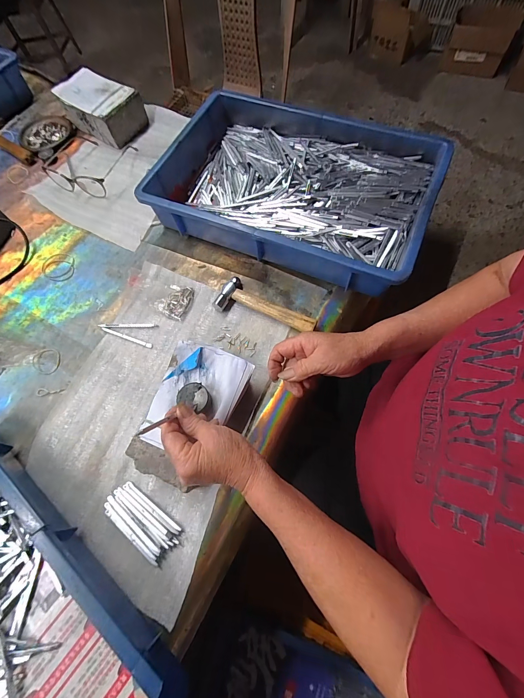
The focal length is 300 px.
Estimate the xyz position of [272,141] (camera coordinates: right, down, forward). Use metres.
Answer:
(0.020, -0.379, 0.553)

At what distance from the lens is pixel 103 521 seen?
36.2 centimetres

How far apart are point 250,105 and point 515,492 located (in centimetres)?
66.5

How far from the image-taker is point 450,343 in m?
0.274

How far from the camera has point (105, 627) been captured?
265mm

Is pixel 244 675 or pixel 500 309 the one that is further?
pixel 244 675

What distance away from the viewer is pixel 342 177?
49.5 cm

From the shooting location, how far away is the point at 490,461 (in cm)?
19.9

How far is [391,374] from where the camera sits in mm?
385

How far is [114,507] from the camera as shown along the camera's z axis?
361mm

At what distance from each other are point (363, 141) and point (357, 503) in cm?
56.7

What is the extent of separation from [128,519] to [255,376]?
0.232 metres

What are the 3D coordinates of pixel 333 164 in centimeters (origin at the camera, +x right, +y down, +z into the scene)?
(12.1, -31.2, 51.0)

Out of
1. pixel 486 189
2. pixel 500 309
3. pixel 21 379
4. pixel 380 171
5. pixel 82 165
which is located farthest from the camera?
pixel 486 189

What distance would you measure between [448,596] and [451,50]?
1.863 meters

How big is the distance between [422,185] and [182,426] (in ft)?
1.635

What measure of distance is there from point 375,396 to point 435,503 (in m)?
0.181

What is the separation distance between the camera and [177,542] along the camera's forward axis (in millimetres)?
349

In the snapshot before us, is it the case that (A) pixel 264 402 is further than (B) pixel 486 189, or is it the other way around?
(B) pixel 486 189

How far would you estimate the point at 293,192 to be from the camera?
51.0 centimetres

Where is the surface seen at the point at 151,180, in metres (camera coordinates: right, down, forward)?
(-0.176, -0.269, 0.483)

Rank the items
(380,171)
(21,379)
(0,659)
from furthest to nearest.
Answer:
(380,171) → (21,379) → (0,659)

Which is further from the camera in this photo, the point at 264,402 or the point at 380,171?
the point at 380,171
